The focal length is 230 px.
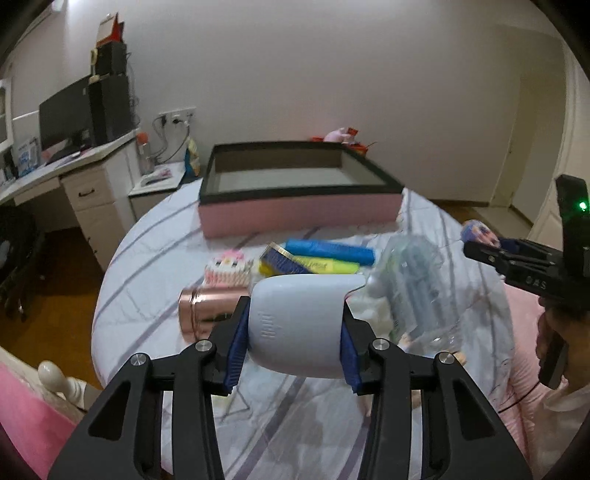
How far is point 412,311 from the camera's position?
14.8 cm

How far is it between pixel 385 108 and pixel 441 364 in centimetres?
175.0

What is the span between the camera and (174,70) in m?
0.91

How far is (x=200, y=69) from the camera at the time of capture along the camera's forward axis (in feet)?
3.14

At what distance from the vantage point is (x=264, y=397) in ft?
0.43

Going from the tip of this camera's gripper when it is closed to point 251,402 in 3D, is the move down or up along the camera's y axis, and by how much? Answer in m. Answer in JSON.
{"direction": "down", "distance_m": 0.075}

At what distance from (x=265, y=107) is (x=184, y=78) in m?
0.54

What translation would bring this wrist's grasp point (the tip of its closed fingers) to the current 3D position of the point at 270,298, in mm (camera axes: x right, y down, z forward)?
(-8, -9, -28)

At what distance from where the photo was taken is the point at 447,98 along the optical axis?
129.8 cm

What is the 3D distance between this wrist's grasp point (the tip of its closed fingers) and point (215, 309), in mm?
56

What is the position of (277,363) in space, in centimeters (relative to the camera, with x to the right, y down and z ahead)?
(-0.6, 5.6, 9.7)

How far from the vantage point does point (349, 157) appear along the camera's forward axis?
1.435ft

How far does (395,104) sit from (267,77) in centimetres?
94.9

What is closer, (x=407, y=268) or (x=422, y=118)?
(x=407, y=268)

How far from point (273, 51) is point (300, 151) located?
107.7 centimetres

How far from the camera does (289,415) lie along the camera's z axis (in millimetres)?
122

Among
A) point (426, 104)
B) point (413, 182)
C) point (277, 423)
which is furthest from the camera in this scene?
point (413, 182)

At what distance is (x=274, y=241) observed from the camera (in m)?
0.27

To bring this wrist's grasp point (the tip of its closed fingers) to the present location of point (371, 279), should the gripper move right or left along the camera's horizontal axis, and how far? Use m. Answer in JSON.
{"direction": "right", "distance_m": 0.068}

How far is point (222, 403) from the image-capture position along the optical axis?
0.12m

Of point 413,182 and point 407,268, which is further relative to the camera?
point 413,182

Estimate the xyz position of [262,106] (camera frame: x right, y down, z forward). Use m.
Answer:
(-0.163, -0.831, 1.195)

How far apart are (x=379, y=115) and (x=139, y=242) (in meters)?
1.67

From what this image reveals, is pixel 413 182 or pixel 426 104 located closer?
pixel 426 104

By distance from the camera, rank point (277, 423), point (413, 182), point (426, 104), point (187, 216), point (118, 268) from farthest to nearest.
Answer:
point (413, 182) → point (426, 104) → point (187, 216) → point (118, 268) → point (277, 423)

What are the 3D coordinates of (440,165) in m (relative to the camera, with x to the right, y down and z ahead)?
(1.445, -0.740, 1.724)

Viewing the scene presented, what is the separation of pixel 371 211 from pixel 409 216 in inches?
3.58
